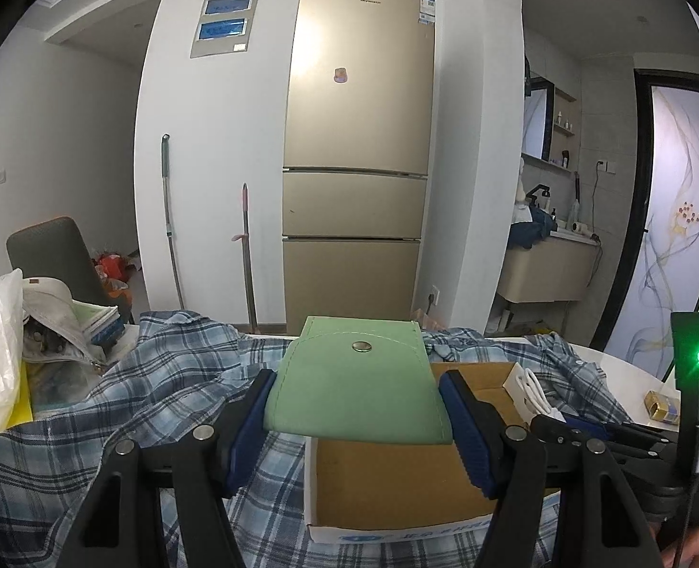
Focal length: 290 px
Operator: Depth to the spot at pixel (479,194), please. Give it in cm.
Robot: 115 cm.
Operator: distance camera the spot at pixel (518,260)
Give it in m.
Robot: Estimated at 1.30 m.
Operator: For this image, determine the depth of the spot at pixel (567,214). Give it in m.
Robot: Roughly 1.69 m from the viewpoint.
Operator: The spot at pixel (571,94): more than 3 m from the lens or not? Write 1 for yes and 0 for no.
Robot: 0
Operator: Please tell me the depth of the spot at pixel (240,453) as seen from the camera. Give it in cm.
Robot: 7 cm from the camera.
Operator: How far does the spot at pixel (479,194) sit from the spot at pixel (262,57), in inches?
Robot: Just about 51 in.
